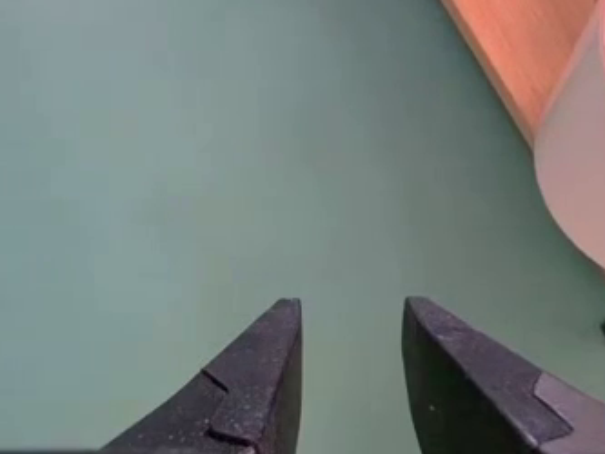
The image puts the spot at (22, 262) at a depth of 324 mm.
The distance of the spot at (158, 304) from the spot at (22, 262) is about 85 mm.
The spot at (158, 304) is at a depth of 303 mm.
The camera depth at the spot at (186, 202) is 316 mm.
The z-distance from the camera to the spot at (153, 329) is 299 mm.
